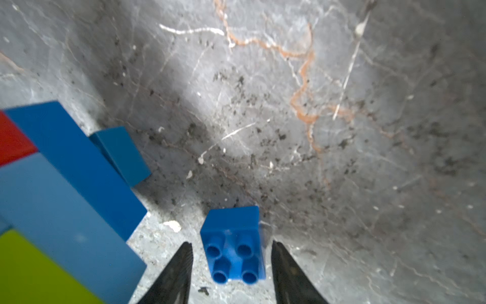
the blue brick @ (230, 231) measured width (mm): 29
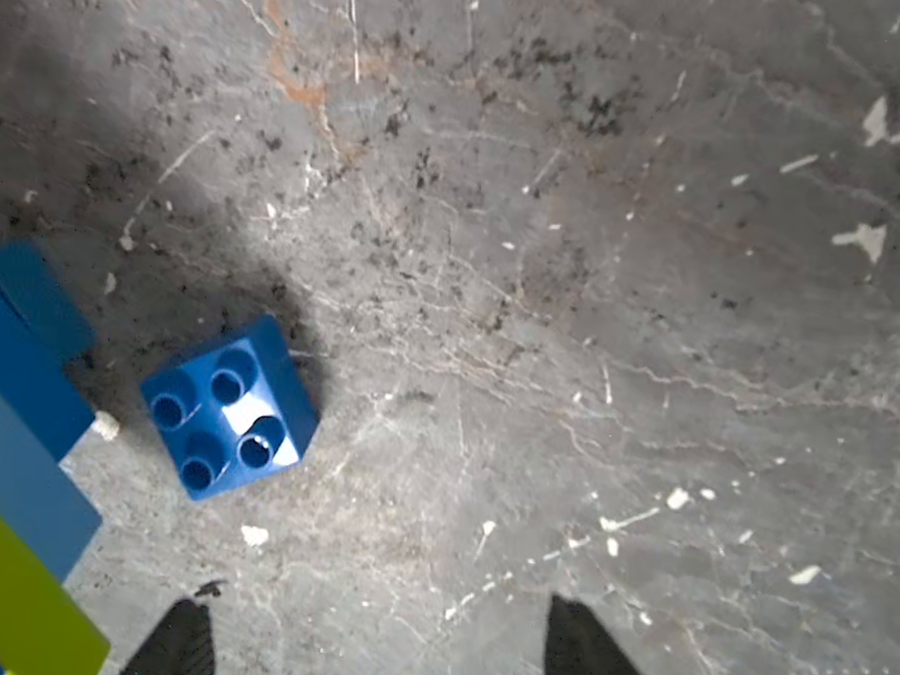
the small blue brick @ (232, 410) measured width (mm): 36
